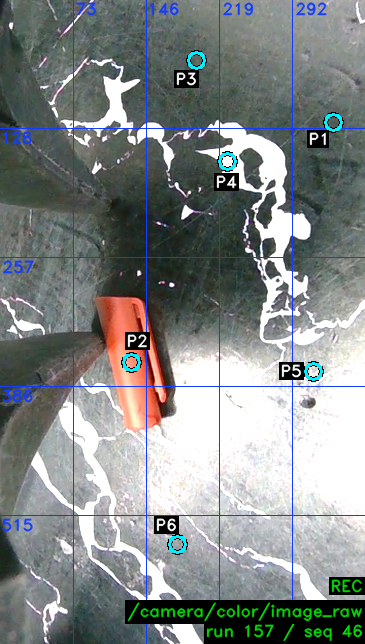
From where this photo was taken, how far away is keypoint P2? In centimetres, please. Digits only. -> 13.9
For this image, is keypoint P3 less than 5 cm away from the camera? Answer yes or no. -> no
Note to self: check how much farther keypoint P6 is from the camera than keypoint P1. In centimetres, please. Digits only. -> 3.7
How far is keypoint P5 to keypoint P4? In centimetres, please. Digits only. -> 6.1
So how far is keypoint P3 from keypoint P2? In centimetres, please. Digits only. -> 9.2
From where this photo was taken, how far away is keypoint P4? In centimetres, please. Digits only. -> 12.2
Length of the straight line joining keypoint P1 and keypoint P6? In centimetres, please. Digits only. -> 12.9
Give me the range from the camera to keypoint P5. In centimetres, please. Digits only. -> 11.8
